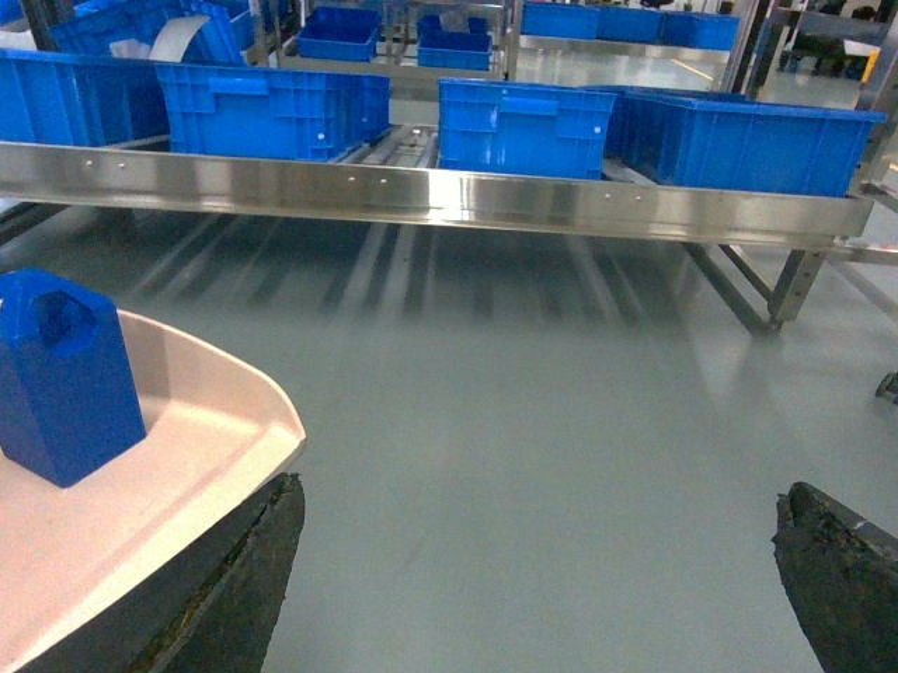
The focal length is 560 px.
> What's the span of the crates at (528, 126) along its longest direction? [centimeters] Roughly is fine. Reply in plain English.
Lengthwise, the crates at (528, 126) comes in at around 31 centimeters.
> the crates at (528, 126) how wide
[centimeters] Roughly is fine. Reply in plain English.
The crates at (528, 126) has a width of 17 centimeters.
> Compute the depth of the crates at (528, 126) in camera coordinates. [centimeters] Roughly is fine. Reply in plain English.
The camera sees the crates at (528, 126) at a depth of 106 centimeters.
